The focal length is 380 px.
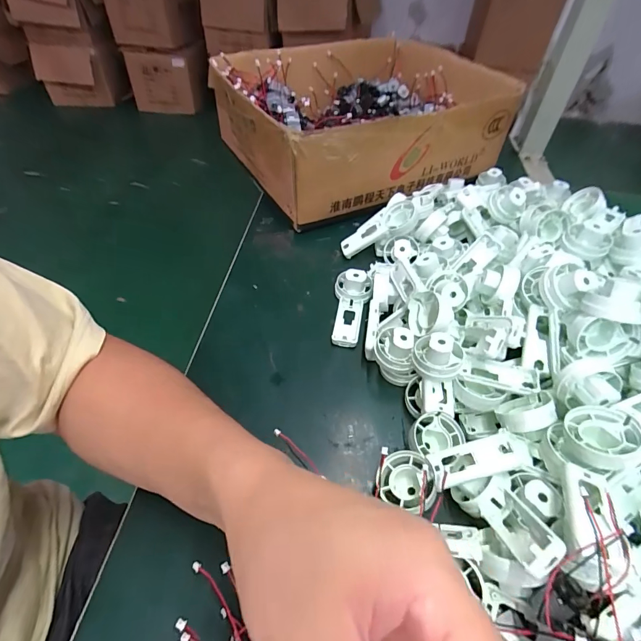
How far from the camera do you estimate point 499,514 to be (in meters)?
0.243

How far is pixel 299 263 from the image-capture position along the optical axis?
1.479ft

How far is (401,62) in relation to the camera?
67.0 cm

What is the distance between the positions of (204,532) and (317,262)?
30.0 centimetres

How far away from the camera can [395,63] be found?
68.5 centimetres

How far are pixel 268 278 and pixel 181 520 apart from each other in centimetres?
25.4

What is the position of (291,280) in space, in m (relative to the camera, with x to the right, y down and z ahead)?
(-0.033, -0.045, 0.428)

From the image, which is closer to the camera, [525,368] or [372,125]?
[525,368]

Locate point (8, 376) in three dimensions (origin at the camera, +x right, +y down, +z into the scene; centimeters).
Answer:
(-19.1, 3.4, 23.3)

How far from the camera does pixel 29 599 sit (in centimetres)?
31.6

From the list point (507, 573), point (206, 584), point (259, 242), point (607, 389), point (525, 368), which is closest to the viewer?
point (507, 573)

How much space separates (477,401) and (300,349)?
161mm

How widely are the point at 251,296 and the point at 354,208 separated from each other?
7.61 inches

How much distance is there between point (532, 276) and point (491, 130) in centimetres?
30.3

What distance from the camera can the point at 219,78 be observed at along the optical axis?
529 millimetres

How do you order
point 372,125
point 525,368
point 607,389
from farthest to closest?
point 372,125
point 525,368
point 607,389

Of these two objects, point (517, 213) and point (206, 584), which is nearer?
point (206, 584)

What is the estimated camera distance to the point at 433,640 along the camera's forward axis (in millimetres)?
119

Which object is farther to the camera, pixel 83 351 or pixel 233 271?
pixel 233 271

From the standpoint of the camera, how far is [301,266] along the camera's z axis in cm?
44.5

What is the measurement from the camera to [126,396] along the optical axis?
0.800 ft

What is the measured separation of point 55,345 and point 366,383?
9.32 inches

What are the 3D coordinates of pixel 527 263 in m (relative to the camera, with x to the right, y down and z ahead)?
(0.177, -0.049, 0.326)
